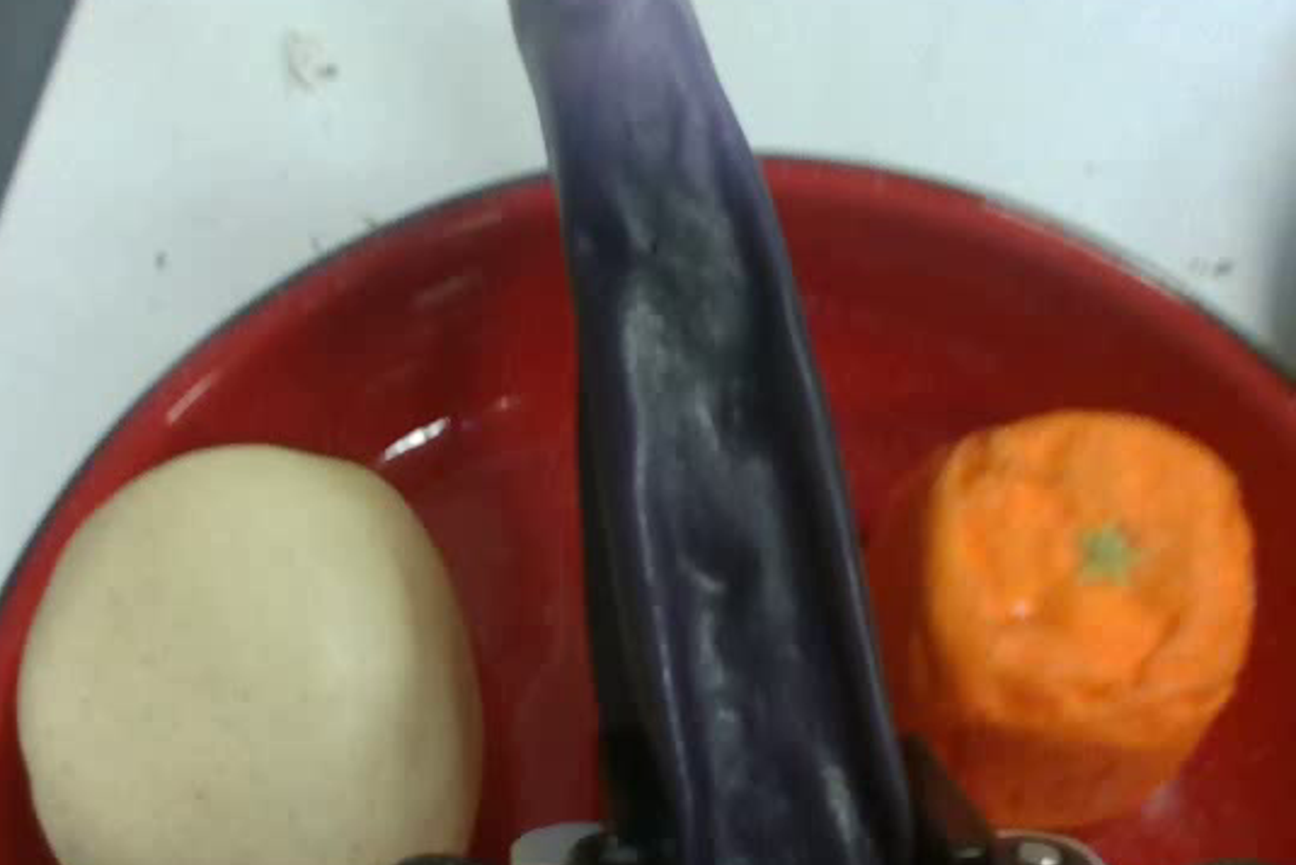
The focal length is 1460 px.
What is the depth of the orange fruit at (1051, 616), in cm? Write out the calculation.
Actual span ≈ 4.7 cm
Edge pixels: (915, 593), (1249, 650)
Apparent span = √((1249 − 915)² + (650 − 593)²) = 339 px
Depth = focal length × actual span / apparent span = 1460 × 4.7 / 339 = 20.2 cm
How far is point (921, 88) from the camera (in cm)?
30.1
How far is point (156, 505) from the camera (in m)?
0.216
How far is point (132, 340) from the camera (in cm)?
30.0
